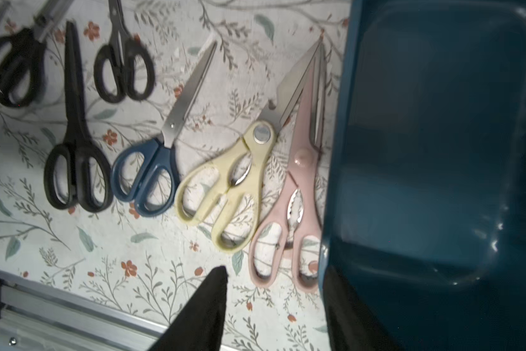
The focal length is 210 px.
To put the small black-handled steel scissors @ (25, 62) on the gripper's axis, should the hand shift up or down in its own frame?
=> Up.
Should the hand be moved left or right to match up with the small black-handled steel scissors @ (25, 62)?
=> Left.
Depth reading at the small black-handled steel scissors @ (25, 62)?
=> 21.5 centimetres.
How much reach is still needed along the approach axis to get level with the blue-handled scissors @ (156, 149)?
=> 12.4 centimetres.
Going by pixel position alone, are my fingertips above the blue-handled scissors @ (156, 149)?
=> No.
